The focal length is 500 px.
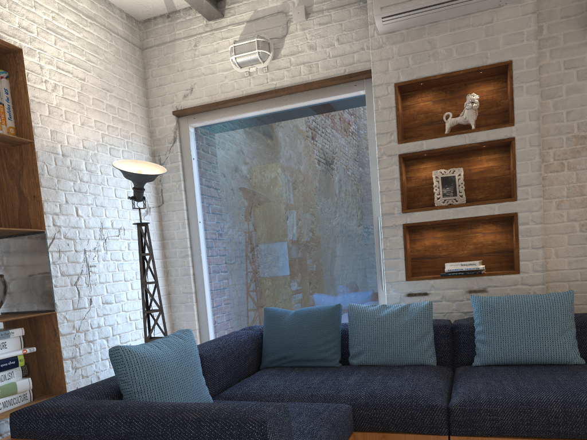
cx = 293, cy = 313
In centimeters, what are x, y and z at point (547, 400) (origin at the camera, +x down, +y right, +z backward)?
(37, 109, -214)

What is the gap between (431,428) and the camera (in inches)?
89.2

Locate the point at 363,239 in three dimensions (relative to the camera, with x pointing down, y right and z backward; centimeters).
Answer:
(-53, 51, -361)

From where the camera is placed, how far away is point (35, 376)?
2571 mm

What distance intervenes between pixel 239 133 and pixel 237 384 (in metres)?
2.04

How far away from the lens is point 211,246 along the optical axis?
13.2 feet

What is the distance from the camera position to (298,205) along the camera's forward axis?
375 centimetres

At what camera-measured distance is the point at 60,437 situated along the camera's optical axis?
66.7 inches

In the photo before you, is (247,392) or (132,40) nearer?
(247,392)

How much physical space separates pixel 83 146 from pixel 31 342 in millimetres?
1447

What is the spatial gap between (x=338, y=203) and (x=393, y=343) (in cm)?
124

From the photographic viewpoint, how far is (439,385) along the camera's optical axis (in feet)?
8.23

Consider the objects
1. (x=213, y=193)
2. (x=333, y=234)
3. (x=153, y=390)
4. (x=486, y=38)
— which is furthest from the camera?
(x=213, y=193)

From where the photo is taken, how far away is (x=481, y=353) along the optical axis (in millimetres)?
2741

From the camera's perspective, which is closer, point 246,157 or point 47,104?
point 47,104

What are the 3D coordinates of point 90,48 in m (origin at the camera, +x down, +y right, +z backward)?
(-1.79, -1.37, -3.38)

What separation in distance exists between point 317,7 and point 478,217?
1.83m

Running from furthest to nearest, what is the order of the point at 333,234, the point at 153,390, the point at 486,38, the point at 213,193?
the point at 213,193 → the point at 333,234 → the point at 486,38 → the point at 153,390

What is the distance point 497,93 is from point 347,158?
3.41ft

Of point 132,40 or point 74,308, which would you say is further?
point 132,40

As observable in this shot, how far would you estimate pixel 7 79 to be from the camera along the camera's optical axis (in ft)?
7.82

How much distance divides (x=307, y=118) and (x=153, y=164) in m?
1.17

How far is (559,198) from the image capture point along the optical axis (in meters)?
3.08
